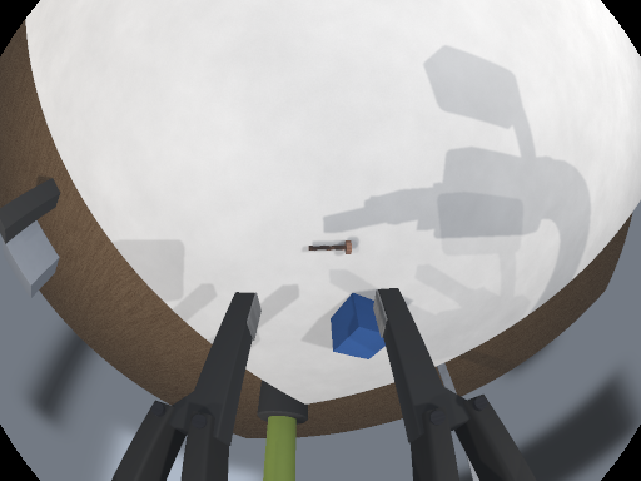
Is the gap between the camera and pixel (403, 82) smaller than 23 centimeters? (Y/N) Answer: Y
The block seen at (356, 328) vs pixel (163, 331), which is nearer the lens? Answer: The block seen at (356, 328), by the look of it.
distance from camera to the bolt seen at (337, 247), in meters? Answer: Somewhere near 0.15 meters.
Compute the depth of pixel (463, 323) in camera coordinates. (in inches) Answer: I'd say 9 inches.
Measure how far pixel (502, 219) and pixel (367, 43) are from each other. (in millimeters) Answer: Roughly 168 millimeters in a straight line.
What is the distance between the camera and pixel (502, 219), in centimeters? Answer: I'd say 15 centimeters.
